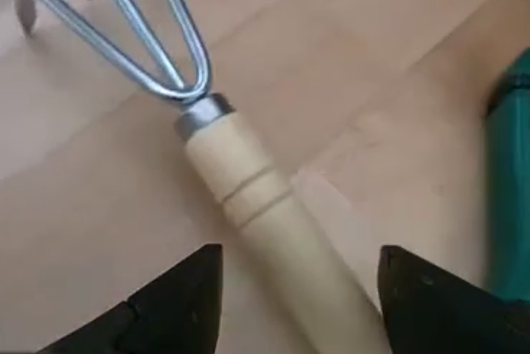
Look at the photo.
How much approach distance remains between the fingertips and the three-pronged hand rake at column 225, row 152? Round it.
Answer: 0.01 meters.
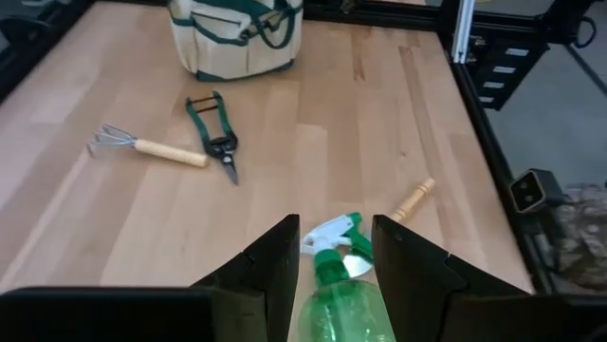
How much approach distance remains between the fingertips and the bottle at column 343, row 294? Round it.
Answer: 0.13 meters.
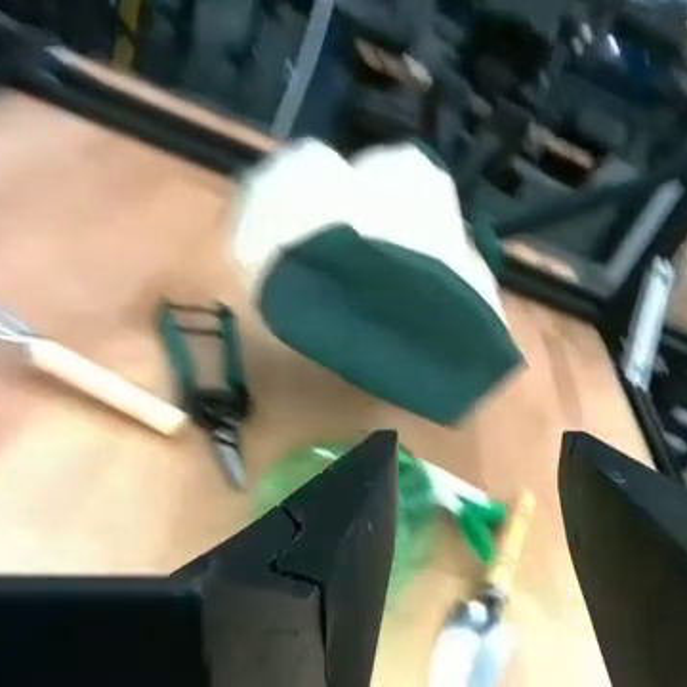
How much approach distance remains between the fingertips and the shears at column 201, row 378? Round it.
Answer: 0.29 meters.
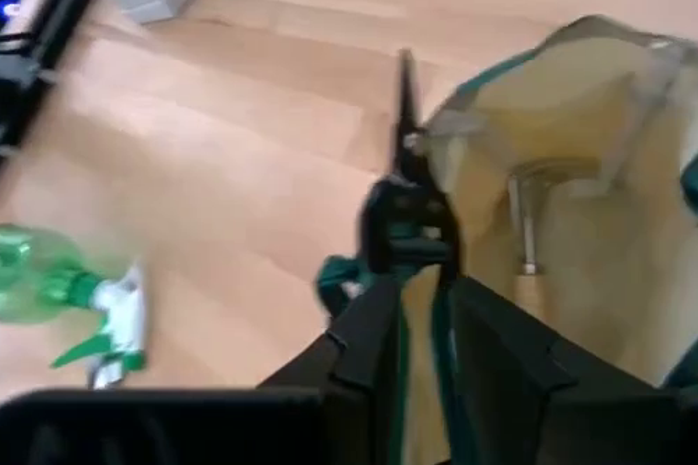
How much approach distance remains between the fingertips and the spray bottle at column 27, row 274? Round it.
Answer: 0.25 meters.
